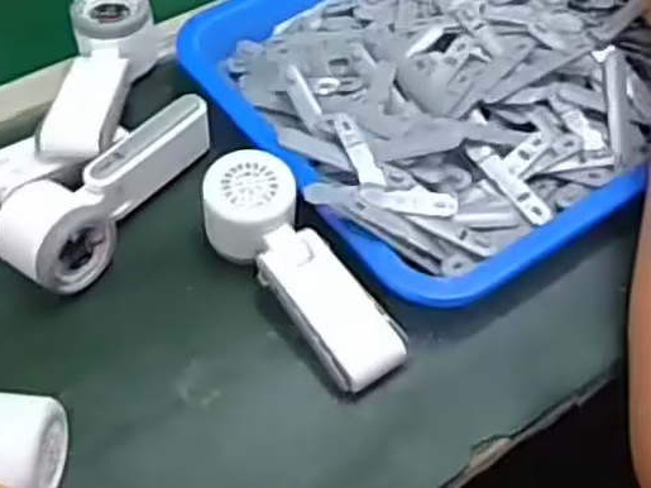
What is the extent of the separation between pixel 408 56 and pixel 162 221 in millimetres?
211

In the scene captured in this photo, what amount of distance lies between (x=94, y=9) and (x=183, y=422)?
0.33 m

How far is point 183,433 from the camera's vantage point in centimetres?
49.7

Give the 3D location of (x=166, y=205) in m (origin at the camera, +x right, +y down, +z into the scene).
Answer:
(-0.110, -0.027, 0.596)

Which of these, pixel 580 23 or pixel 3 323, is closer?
pixel 3 323

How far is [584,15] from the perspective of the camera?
63.9cm

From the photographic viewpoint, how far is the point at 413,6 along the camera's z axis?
2.204ft

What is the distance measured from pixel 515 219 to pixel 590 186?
6.5cm

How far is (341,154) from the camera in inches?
22.77

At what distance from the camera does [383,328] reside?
513mm

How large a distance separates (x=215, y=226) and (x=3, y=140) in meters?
0.17

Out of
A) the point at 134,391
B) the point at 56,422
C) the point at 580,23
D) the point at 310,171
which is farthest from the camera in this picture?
the point at 580,23

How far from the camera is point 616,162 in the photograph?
59.5 cm

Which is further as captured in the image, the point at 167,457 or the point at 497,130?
the point at 497,130

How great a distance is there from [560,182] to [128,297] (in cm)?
29.7

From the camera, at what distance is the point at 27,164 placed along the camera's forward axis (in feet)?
1.92

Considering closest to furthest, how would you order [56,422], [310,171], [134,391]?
1. [56,422]
2. [134,391]
3. [310,171]

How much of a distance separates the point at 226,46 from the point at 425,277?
26.6 cm

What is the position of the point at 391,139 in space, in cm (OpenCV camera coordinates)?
(4.4, -7.0, 58.2)

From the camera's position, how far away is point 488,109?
0.61 meters

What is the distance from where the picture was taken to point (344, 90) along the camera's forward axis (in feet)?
2.01

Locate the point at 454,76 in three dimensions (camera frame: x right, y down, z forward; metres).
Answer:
(0.090, -0.117, 0.608)
